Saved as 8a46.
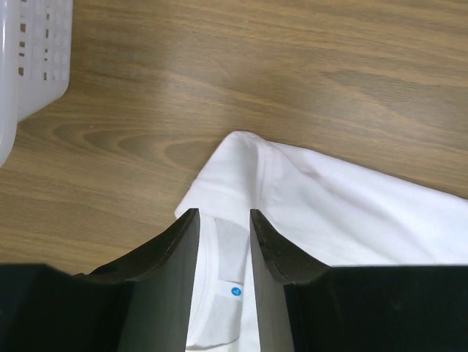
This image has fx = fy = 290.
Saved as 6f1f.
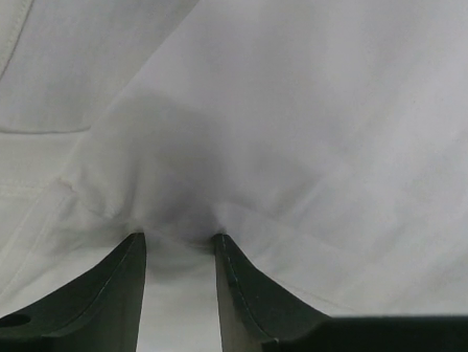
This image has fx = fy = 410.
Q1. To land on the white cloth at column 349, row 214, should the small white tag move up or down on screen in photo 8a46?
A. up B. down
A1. A

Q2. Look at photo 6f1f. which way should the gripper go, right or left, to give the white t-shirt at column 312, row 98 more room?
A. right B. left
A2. B

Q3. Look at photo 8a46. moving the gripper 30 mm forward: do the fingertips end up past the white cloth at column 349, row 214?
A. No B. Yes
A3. A

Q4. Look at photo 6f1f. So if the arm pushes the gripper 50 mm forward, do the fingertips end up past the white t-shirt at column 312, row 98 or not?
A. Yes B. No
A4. A

